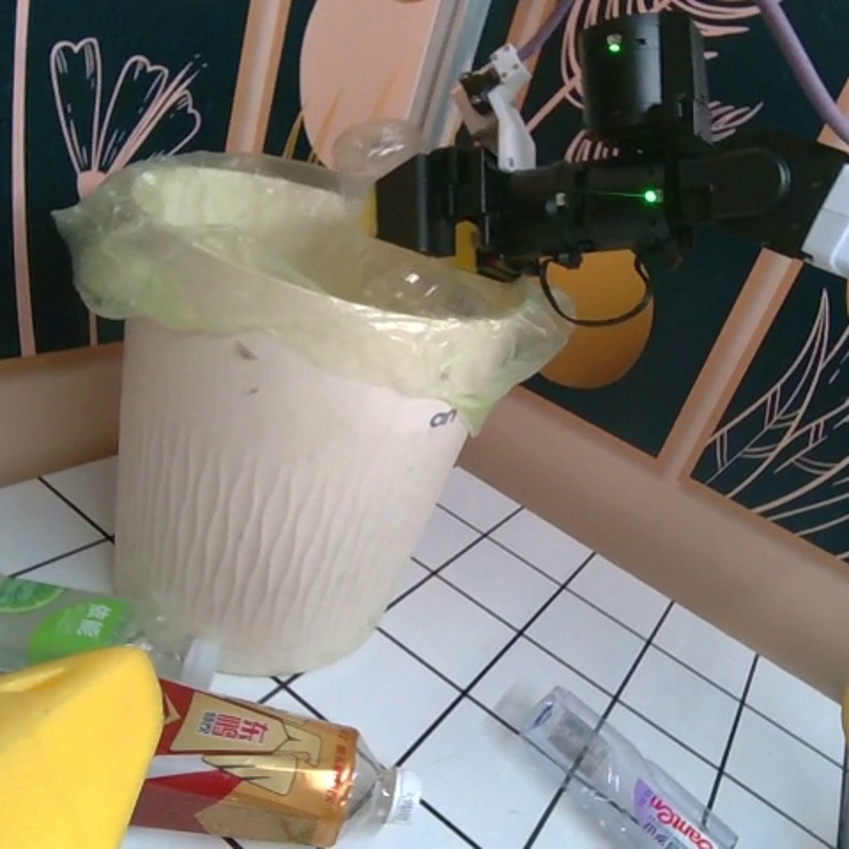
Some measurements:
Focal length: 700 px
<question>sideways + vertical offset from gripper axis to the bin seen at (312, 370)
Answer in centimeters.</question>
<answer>left by 10.0 / down by 6.7</answer>
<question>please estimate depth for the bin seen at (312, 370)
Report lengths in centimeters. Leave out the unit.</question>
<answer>37.6</answer>
